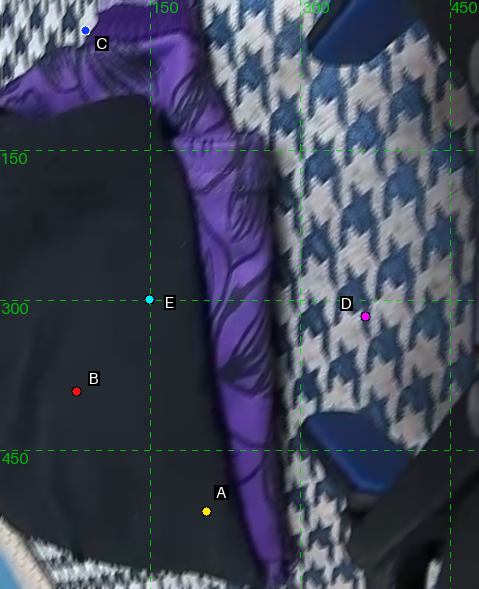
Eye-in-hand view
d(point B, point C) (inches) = 7.6
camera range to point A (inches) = 10.4
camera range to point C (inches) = 11.4
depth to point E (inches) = 9.4
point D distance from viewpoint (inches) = 9.6
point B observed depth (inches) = 10.8
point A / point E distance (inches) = 4.2
